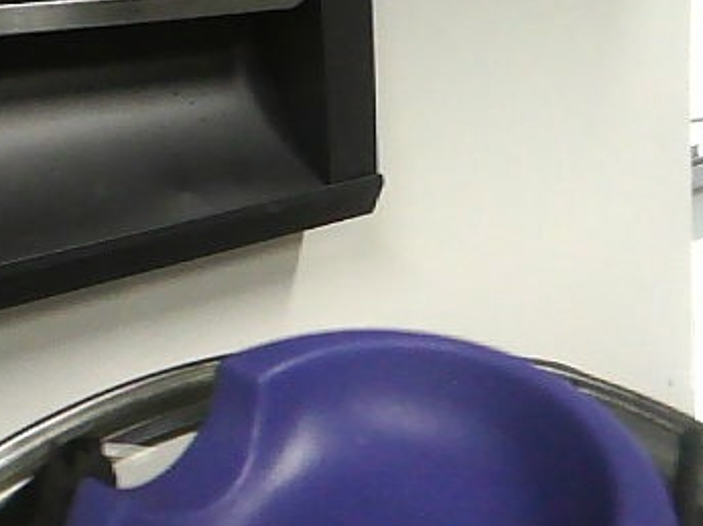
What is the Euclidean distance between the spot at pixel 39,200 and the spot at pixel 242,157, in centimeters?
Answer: It comes to 11.2 cm.
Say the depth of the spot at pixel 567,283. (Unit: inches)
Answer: I'd say 30.3 in.
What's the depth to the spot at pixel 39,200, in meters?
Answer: Roughly 0.470 m.
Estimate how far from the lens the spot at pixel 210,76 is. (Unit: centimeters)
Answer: 53.8 cm.
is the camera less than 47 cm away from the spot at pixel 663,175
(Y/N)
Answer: N.
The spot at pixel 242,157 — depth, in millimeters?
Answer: Depth: 534 mm.
